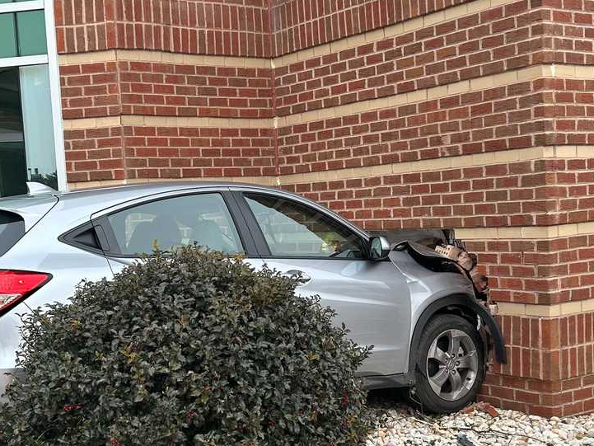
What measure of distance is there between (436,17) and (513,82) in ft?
3.15

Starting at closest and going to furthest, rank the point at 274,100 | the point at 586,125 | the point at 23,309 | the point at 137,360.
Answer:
the point at 137,360 → the point at 23,309 → the point at 586,125 → the point at 274,100

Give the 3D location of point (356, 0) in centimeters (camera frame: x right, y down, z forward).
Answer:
(52, -195, 761)

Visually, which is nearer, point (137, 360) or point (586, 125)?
point (137, 360)

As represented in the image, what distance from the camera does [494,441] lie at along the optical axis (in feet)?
19.3

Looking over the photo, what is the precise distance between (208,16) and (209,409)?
537 centimetres

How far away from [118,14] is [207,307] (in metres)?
4.58

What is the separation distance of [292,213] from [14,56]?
3418 mm

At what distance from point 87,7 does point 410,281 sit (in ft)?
12.4

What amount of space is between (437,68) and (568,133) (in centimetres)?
122

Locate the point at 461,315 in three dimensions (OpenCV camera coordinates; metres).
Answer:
(1.23, 0.69, 6.63)

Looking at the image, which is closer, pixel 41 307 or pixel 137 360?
pixel 137 360

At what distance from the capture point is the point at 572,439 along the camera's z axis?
19.4ft

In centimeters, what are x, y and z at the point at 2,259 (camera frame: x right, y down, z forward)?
(-153, 19, 440)

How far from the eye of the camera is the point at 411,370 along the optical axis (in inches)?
243

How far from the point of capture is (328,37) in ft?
26.0

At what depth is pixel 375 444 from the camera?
18.7 feet

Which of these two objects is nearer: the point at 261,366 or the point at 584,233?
the point at 261,366

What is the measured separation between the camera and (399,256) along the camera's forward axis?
6.39m

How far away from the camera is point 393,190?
24.4 feet

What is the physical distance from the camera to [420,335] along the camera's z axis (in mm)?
6232

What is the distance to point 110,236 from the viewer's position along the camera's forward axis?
191 inches

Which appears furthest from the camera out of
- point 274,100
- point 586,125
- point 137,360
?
point 274,100
